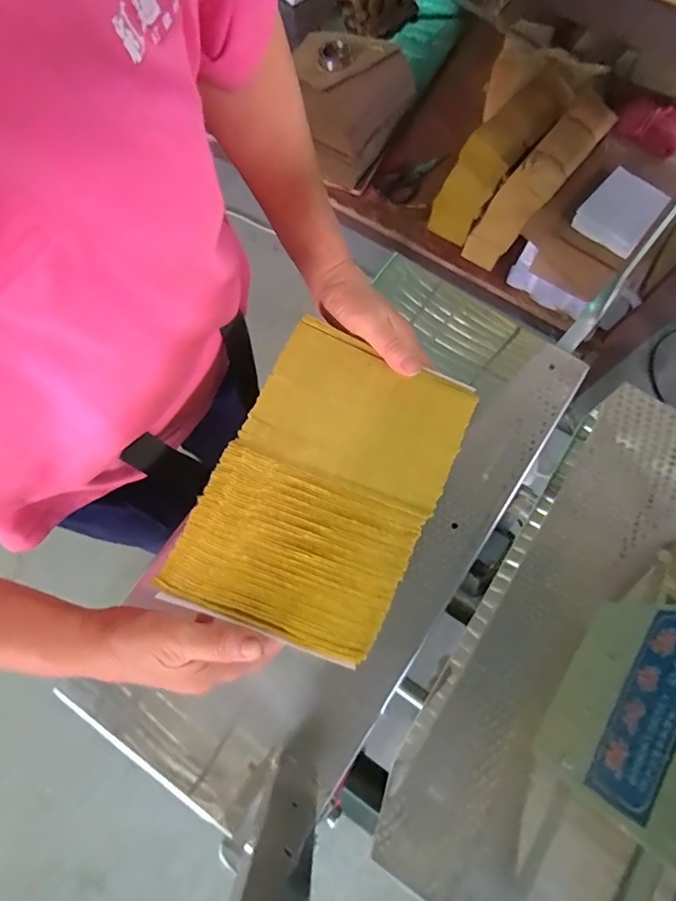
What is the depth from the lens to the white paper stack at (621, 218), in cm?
82.6
